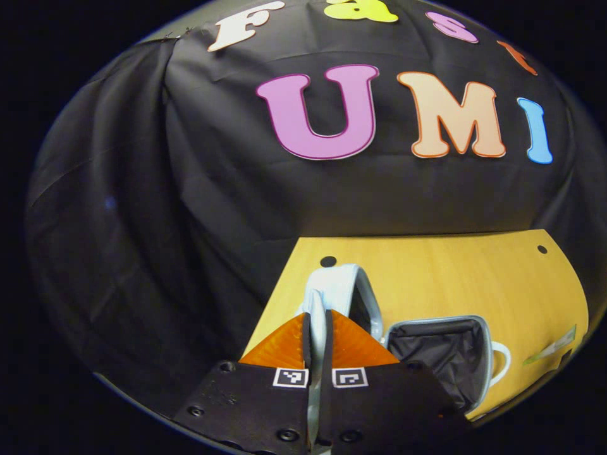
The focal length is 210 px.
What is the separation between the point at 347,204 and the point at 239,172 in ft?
1.120

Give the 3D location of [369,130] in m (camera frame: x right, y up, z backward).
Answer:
(0.141, 0.245, -0.381)

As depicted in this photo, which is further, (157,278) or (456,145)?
(157,278)

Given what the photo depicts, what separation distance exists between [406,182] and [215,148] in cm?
55.2

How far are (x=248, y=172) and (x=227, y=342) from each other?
0.957 metres

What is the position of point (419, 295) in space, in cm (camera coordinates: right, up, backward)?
(26.8, -18.1, -39.1)

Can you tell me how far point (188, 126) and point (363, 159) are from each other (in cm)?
54.4

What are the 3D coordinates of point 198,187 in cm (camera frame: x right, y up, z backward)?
(-39.4, 16.9, -66.8)

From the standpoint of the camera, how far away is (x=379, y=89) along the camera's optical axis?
0.304 m

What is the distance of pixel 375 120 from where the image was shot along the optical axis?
0.360m

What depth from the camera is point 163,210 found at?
636mm

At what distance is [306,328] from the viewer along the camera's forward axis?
0.370 feet

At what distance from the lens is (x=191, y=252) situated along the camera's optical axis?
0.778 meters

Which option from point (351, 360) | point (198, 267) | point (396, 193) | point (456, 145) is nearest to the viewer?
point (351, 360)

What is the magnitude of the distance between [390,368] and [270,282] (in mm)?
905

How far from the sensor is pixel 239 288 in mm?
927

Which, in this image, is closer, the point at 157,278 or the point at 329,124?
the point at 329,124

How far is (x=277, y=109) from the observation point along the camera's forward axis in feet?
1.298

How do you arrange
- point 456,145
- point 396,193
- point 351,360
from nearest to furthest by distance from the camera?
point 351,360 < point 456,145 < point 396,193

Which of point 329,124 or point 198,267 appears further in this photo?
point 198,267

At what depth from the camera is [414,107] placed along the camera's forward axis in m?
0.306

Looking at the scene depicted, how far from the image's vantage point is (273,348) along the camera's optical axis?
89 millimetres

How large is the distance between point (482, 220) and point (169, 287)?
1153 mm
